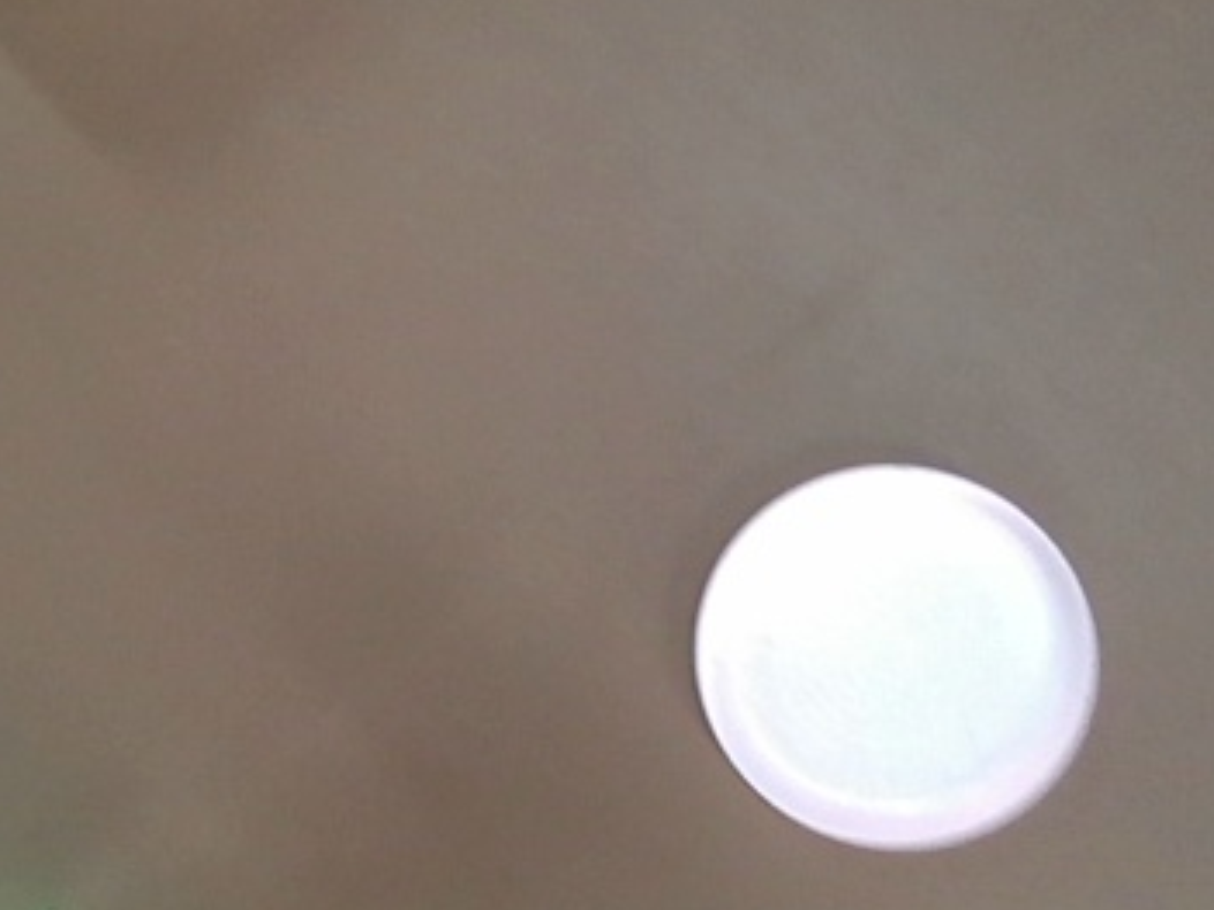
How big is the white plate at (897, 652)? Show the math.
True span ≈ 18.7 cm
Edges: (696, 657), (1094, 657)
Span in pixels = 1094 - 696 = 398 px
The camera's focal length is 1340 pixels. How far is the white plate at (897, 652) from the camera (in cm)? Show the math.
Distance from the camera = focal length × true span / span in pixels = 1340 × 18.7 / 398 = 63.0 cm
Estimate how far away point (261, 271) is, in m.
0.73
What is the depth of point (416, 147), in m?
0.70
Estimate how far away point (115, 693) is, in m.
0.76
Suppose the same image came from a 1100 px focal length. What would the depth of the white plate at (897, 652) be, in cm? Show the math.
Distance from the camera = focal length × true span / span in pixels = 1100 × 18.7 / 398 = 51.7 cm
